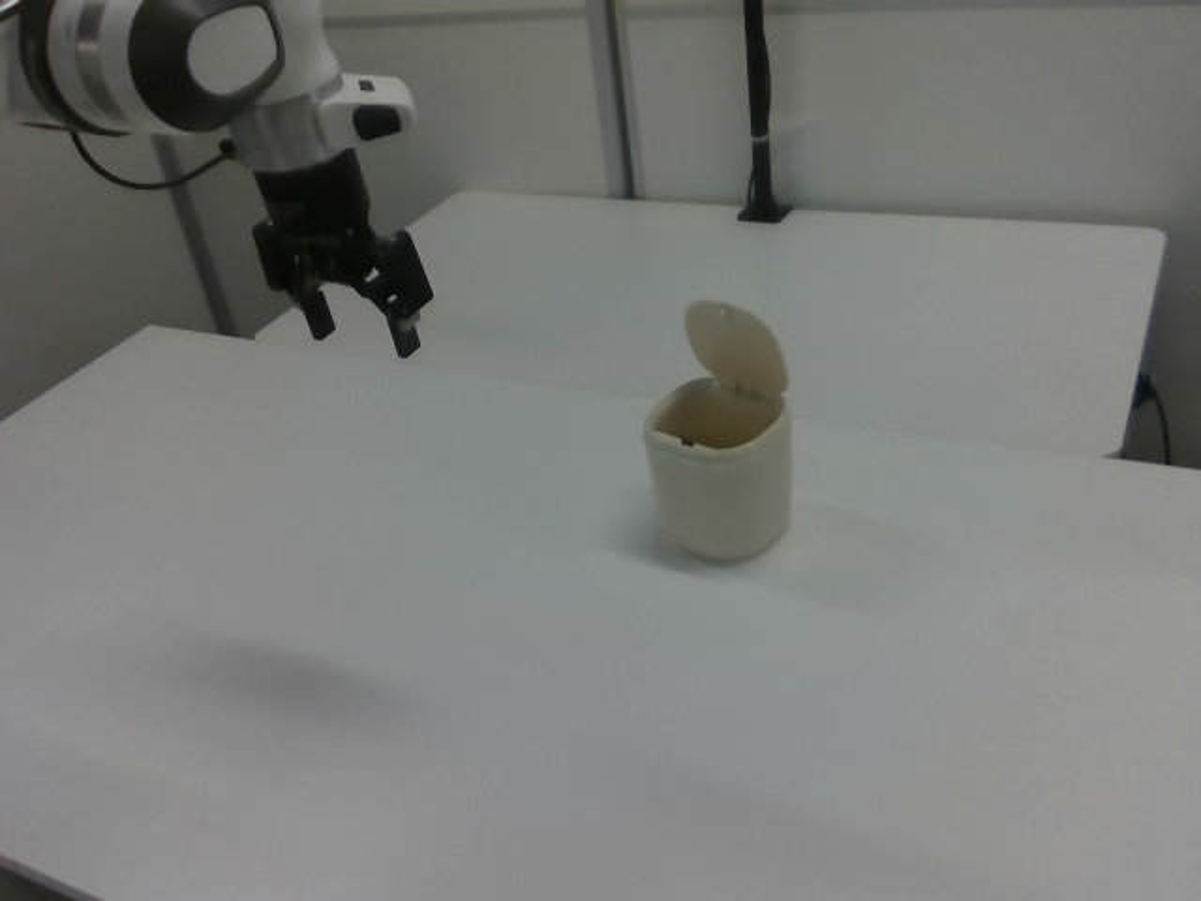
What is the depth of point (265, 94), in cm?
76.1
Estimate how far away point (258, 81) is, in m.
0.71
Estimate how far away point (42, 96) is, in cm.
71.4
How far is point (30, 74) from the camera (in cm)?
70.5
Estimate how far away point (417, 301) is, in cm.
86.3
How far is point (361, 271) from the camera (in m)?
0.86
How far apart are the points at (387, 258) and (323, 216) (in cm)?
5.3
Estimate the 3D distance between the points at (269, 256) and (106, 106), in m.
0.22
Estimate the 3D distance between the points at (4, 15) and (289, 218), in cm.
21.3
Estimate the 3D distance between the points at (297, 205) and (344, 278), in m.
0.07
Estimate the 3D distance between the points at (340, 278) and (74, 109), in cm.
22.6
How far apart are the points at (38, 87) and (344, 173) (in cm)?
20.2
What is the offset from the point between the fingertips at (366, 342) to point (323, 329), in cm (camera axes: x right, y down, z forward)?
-3.9, -1.2, 1.6
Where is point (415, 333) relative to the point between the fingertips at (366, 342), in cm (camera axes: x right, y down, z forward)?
4.6, -0.4, -3.7
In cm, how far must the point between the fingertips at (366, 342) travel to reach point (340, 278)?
6.9
